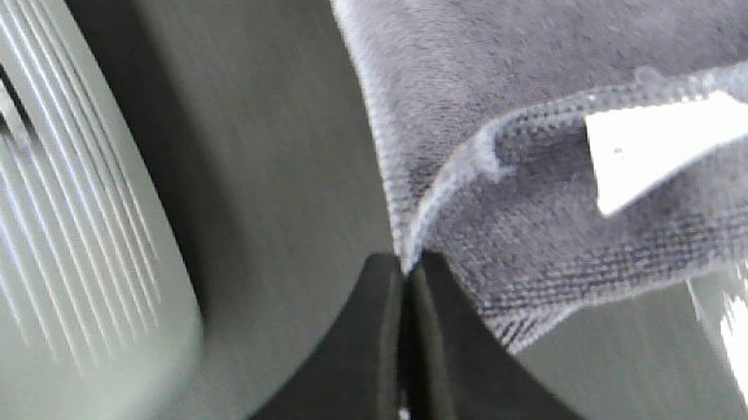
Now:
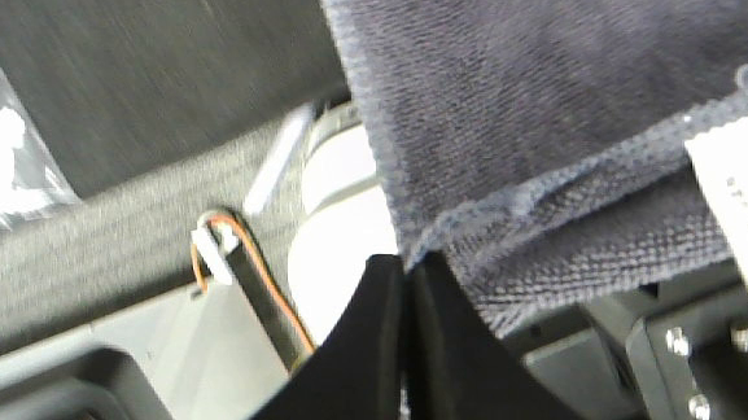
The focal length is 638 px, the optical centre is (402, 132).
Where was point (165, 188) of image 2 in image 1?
out of view
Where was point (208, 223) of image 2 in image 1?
out of view
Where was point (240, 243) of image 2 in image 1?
out of view
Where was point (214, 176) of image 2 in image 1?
out of view
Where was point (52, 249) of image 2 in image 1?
out of view
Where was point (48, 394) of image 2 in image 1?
out of view
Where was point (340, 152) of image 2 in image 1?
out of view
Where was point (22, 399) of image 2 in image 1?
out of view
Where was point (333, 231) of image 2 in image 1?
out of view
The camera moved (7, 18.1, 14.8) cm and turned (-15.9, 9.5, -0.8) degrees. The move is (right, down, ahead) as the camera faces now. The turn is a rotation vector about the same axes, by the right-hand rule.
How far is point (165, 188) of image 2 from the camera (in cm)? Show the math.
In image 1: out of view, so can't triangulate
Estimated depth ≈ 95.8 cm
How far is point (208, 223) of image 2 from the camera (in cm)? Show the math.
In image 1: out of view, so can't triangulate
Estimated depth ≈ 96.7 cm
